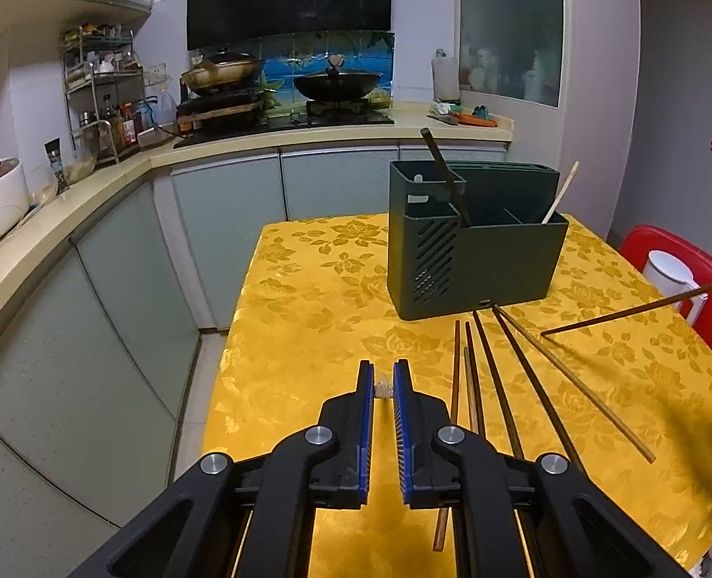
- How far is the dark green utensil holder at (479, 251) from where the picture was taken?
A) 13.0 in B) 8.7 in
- A) 13.0 in
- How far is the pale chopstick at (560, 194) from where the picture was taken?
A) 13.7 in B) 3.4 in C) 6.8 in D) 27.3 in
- A) 13.7 in
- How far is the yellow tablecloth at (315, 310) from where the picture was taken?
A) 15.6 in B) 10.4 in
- A) 15.6 in
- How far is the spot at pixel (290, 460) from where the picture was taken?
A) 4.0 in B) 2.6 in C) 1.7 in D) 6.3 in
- B) 2.6 in
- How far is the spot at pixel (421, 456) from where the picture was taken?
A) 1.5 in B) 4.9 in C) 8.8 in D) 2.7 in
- D) 2.7 in
